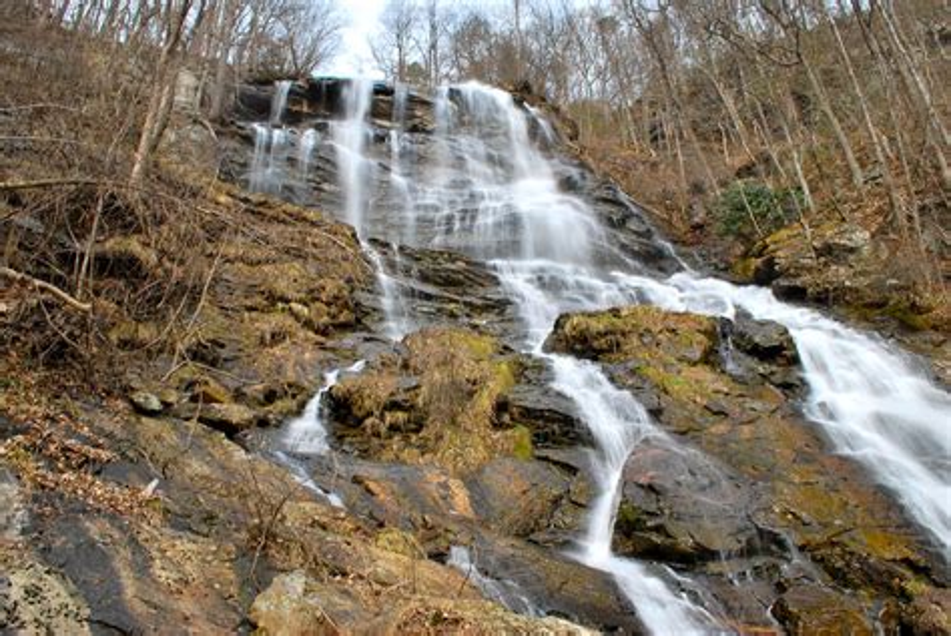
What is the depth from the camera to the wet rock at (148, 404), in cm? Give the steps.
Edges: (127, 396), (164, 408)
Physical size across the line of sight ≈ 37.4 cm
Apparent size = √((164 - 127)² + (408 - 396)²) = 39 px
Focal length ≈ 720 px
Depth = focal length · physical size / apparent size = 720 · 37.4 / 39 = 690.5 cm
